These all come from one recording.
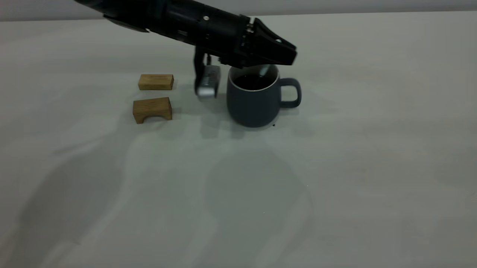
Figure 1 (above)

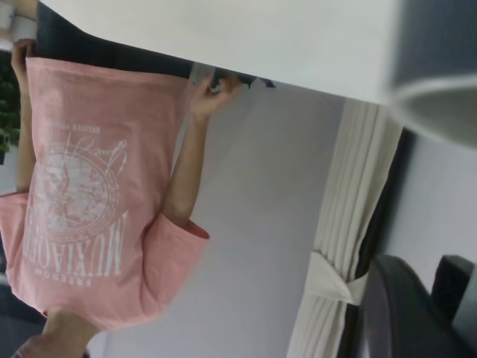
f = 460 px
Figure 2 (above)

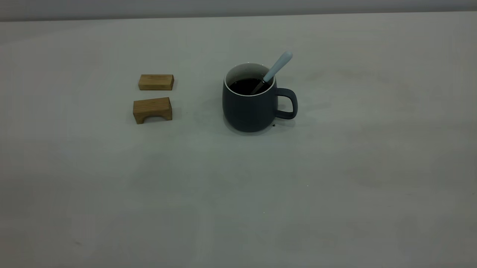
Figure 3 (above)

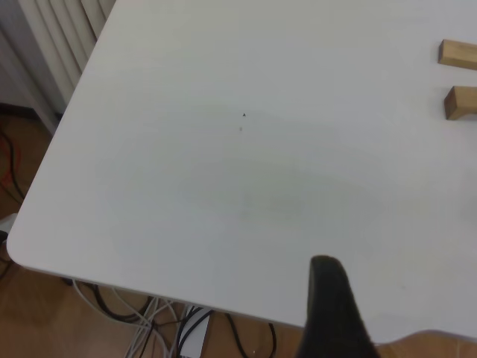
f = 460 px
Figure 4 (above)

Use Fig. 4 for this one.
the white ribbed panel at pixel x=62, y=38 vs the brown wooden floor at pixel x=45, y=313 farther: brown wooden floor
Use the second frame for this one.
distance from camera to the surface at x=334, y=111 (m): 1.40
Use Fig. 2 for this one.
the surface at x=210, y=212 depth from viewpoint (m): 1.45
